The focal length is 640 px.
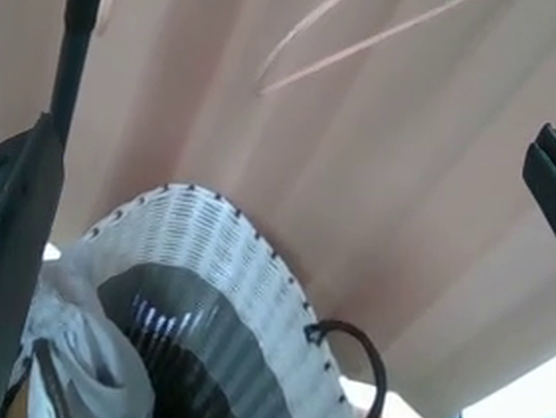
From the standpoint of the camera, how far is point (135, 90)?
84.6 centimetres

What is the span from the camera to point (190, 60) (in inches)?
31.11

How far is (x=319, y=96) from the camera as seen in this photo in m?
0.803

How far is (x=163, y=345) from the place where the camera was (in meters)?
0.992

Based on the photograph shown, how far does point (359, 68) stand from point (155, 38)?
25.0cm

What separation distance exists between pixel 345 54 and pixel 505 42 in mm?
172

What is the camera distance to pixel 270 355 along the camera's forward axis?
82.6 cm

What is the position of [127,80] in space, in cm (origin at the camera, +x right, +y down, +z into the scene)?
(-19.9, -17.0, 83.4)

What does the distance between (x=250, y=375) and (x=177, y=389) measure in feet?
0.629

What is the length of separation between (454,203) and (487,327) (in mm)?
263

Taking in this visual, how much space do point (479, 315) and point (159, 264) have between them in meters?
0.509

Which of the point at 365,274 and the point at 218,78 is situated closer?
the point at 218,78

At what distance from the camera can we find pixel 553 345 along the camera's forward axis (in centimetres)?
102.3

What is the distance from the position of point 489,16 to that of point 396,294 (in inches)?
19.54

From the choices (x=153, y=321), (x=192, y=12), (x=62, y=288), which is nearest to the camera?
(x=62, y=288)

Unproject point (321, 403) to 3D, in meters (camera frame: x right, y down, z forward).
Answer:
(0.048, 0.218, 0.738)

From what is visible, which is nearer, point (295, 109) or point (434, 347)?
point (295, 109)

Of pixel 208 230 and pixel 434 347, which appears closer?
pixel 208 230

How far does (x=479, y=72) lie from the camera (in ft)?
2.392

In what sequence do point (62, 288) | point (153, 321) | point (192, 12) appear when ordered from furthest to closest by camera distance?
point (153, 321), point (192, 12), point (62, 288)

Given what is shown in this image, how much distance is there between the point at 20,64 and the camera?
83.3 centimetres

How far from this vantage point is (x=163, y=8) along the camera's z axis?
0.735m

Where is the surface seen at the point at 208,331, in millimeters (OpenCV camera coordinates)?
(-101, 176, 935)
